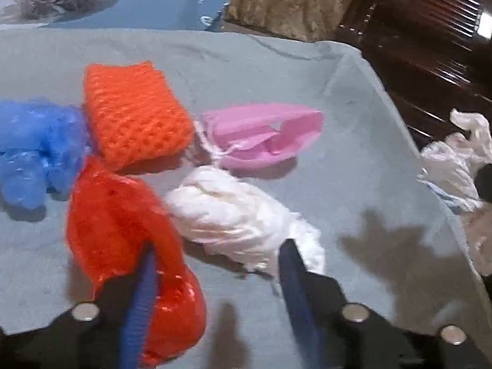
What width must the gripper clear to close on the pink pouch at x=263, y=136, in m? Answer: 0.046 m.
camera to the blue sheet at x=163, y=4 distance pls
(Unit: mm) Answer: 595 mm.
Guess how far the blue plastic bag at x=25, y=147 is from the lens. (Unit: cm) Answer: 17.5 cm.
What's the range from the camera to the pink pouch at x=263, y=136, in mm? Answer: 229 mm.
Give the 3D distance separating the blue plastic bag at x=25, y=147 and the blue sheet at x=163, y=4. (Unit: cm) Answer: 51.6 cm.
